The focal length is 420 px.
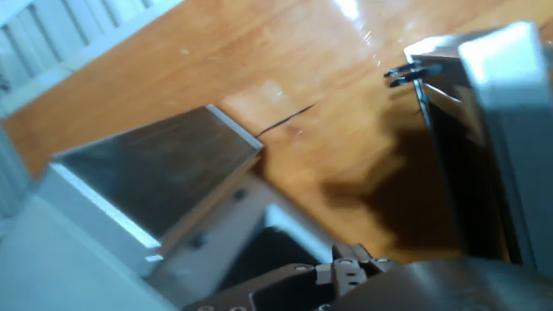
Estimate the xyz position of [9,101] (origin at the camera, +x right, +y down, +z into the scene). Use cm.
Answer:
(-33.7, -6.8, 53.8)

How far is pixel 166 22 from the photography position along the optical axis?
47.5 centimetres

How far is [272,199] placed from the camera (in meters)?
0.457

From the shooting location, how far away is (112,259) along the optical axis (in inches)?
9.24

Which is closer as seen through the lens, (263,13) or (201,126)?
(201,126)

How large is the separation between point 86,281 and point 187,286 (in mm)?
59

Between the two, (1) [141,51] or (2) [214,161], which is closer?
(2) [214,161]

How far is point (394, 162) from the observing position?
0.463 meters

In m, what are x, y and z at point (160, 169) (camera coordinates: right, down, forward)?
(-0.081, 0.009, 0.295)

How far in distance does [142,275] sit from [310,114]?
0.280 metres

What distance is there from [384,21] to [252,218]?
0.238 meters

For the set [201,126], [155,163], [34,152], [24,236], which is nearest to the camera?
[24,236]

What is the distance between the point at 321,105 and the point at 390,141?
0.278ft

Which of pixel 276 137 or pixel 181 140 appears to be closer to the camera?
pixel 181 140

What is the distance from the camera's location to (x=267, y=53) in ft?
1.513

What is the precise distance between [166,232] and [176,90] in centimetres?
28.0

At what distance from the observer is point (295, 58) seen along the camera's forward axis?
457 millimetres

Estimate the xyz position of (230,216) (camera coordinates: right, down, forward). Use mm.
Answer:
(-40, 54, 369)

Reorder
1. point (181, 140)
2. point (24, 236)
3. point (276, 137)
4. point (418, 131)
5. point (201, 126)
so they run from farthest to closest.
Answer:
point (276, 137)
point (418, 131)
point (201, 126)
point (181, 140)
point (24, 236)

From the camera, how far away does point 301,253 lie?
1.422ft

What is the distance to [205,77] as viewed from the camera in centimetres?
48.1

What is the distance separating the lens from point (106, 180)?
0.807 ft

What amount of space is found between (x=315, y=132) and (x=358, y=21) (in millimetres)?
125
